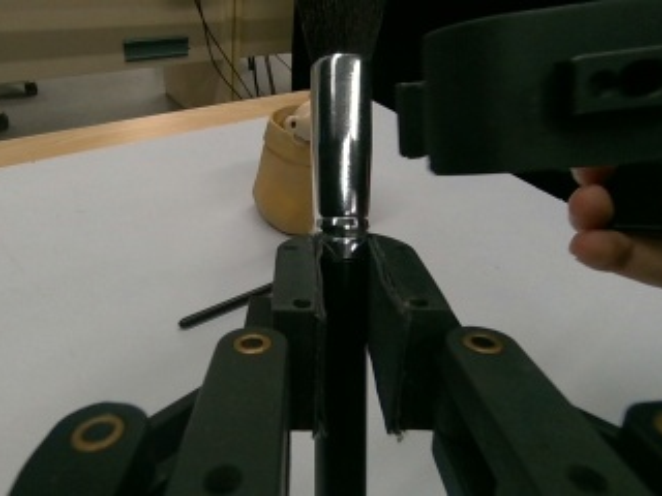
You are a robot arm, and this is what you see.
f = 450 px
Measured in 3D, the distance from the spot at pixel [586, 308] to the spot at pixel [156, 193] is 334 mm.
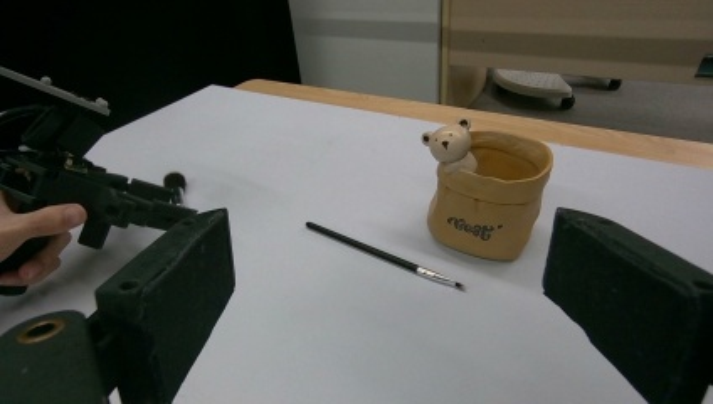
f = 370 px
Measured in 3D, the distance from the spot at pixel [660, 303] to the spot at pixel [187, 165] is 480 mm.
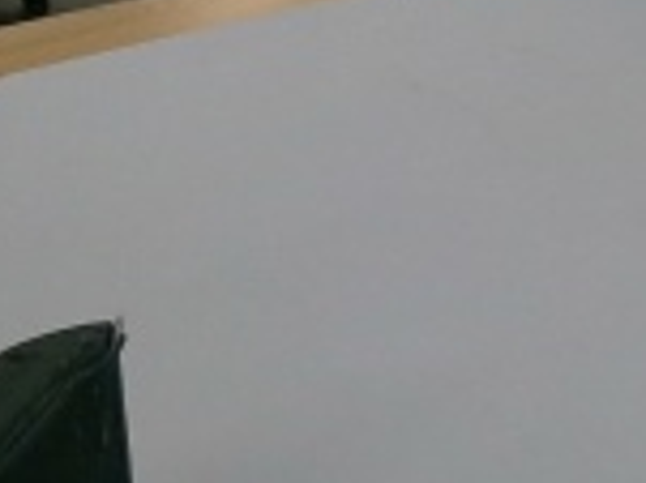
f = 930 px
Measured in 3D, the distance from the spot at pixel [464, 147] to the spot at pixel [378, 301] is 97 mm.
